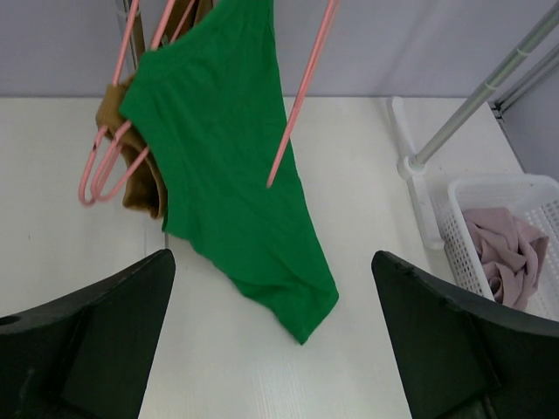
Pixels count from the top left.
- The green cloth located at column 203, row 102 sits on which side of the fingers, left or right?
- left
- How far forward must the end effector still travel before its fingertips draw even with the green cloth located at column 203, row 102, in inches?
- 8.9 inches
